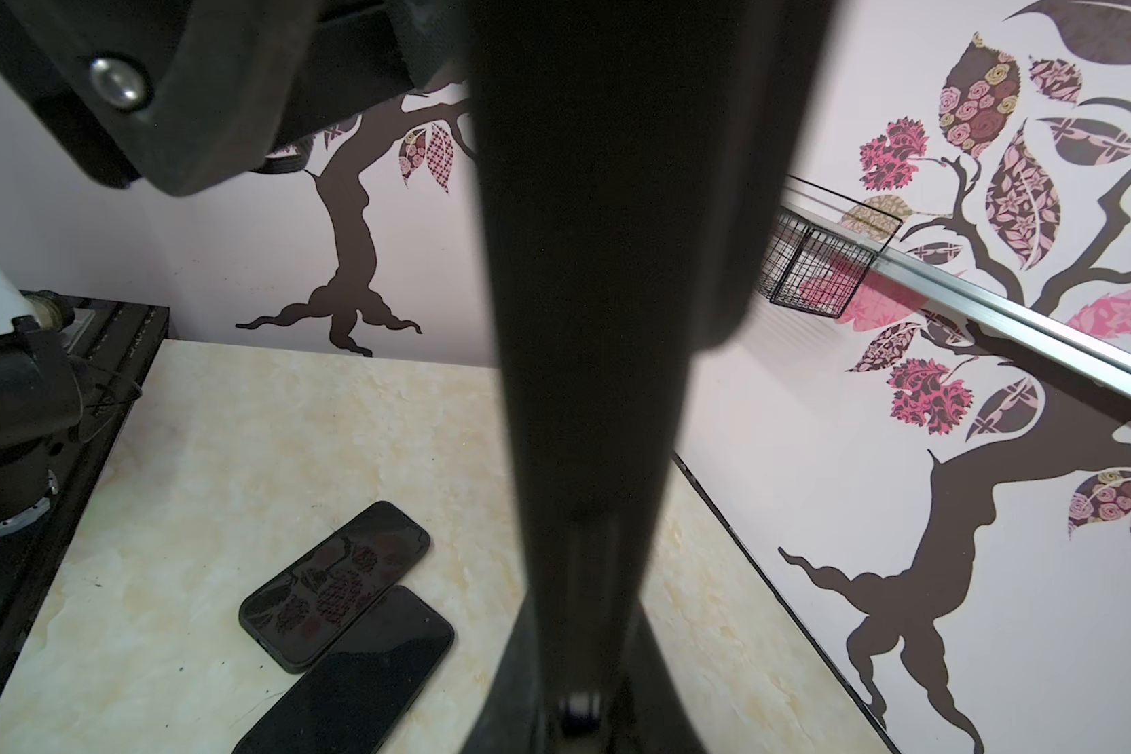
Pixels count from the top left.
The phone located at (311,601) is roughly 7 cm across.
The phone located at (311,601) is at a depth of 37 cm.
